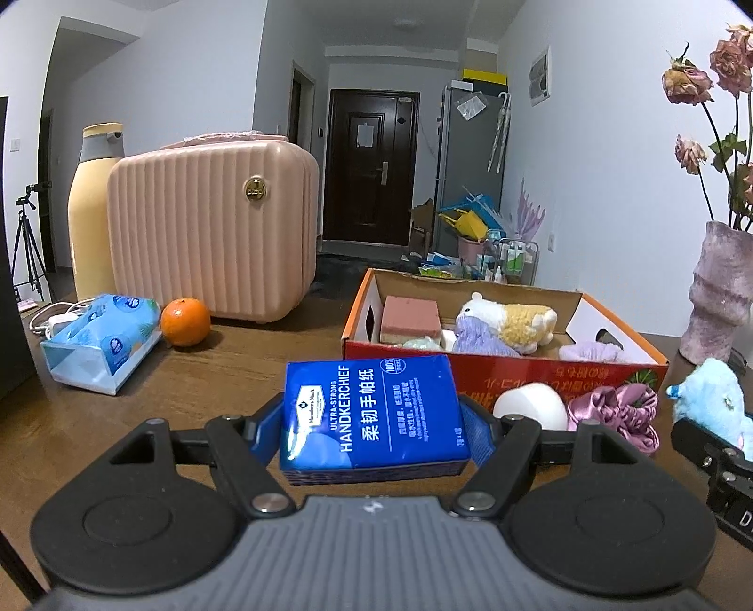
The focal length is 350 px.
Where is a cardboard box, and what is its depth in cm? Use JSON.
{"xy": [482, 378], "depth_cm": 27.7}
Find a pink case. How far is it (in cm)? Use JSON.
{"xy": [187, 230], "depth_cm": 39.3}
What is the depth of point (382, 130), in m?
4.202
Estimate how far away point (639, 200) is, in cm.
89.2
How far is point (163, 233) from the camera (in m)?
0.395
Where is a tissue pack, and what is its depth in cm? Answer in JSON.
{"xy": [388, 412], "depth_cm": 13.1}
